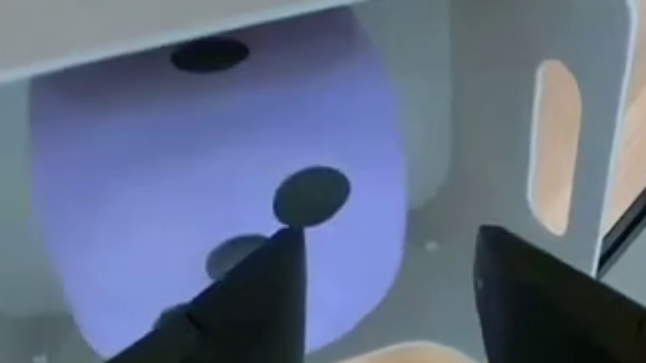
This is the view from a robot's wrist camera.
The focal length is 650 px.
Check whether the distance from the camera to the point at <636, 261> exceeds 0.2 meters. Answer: Yes.
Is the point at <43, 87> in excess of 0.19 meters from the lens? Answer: No.
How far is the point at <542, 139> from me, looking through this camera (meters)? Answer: 0.268 meters.
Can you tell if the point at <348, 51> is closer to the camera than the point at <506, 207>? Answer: Yes.
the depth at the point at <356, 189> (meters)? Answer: 0.141 meters.
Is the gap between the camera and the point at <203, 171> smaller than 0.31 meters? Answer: Yes.
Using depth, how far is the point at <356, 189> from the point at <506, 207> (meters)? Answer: 0.088 meters.
